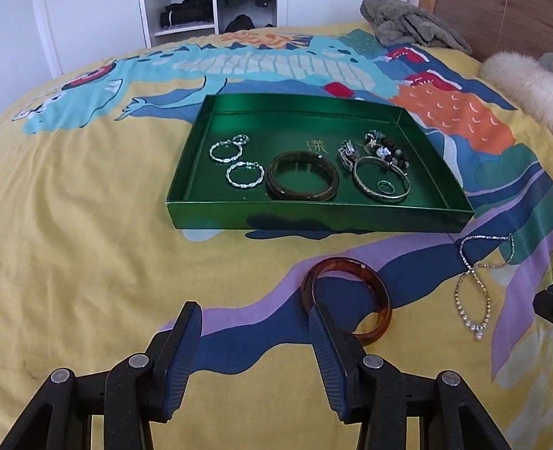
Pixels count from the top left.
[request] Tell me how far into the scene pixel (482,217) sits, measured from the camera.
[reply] 25.8 cm.
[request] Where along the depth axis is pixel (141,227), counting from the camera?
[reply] 23.5 cm.
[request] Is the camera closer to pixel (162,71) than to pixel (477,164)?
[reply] No.
